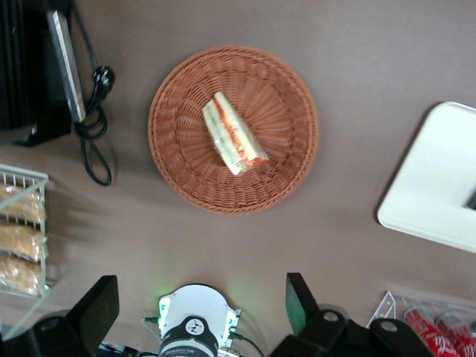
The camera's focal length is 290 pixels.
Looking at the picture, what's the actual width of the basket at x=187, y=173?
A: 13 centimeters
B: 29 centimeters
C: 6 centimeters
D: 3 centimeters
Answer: B
